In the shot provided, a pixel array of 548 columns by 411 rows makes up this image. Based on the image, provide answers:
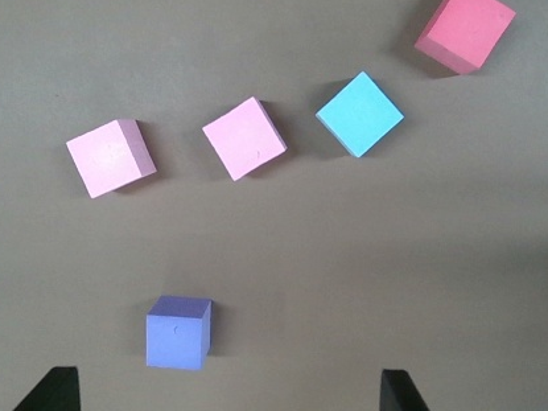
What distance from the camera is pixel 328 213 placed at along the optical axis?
0.574m

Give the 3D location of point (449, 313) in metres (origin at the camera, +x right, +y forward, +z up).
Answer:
(0.199, 0.584, -0.123)

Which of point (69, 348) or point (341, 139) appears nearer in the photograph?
point (341, 139)

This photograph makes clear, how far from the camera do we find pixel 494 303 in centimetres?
58.0

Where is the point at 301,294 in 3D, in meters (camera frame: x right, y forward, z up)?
(0.032, 0.589, -0.102)

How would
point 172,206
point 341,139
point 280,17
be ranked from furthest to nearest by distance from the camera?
point 172,206 > point 280,17 > point 341,139

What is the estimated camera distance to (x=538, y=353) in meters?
0.587

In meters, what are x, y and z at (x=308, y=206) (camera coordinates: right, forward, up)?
(0.038, 0.574, -0.001)

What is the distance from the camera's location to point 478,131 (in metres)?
0.552

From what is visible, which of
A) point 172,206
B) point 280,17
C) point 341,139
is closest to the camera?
point 341,139

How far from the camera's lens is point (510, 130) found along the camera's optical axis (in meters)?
0.551

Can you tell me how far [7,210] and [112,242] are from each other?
131 mm

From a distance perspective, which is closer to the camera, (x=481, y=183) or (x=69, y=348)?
(x=481, y=183)

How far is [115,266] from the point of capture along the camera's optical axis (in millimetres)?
596

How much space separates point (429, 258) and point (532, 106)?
7.66 inches

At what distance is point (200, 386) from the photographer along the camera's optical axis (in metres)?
0.614

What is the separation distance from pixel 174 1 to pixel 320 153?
227 mm

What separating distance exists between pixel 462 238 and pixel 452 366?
5.96 inches

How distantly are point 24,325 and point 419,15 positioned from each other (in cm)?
57.7

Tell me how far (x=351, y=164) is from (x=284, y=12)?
0.178 meters

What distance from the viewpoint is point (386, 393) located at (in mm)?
146

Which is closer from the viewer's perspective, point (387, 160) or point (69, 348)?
point (387, 160)

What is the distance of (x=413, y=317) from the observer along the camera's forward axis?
23.12 inches
